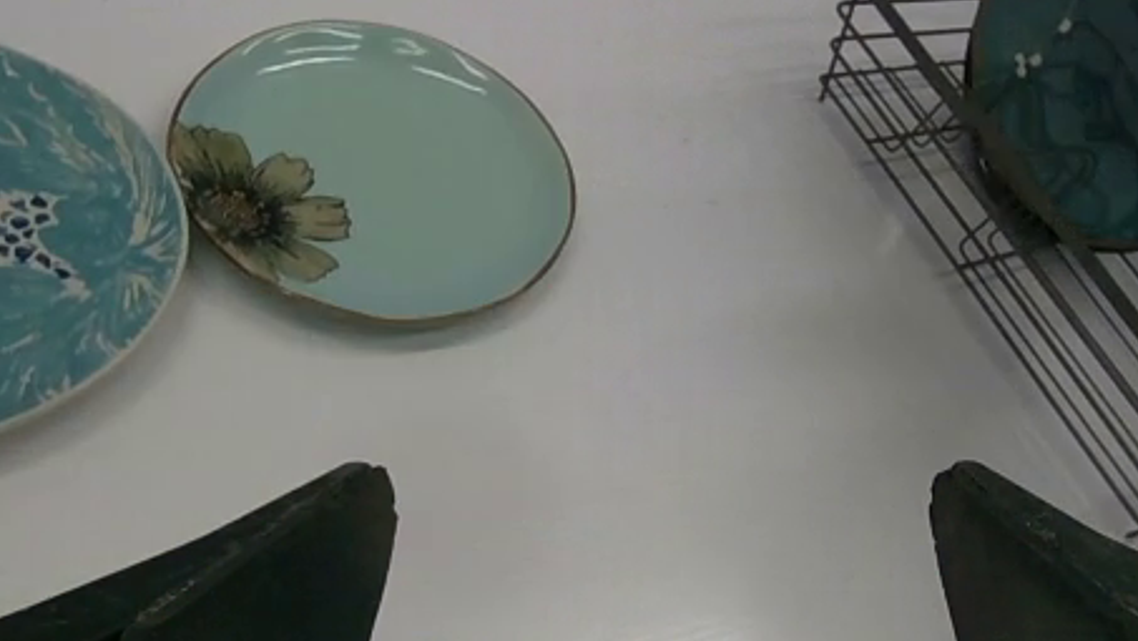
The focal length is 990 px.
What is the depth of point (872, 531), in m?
0.510
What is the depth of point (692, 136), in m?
0.623
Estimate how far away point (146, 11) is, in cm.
51.2
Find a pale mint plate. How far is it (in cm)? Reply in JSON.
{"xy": [355, 159], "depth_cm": 50.5}
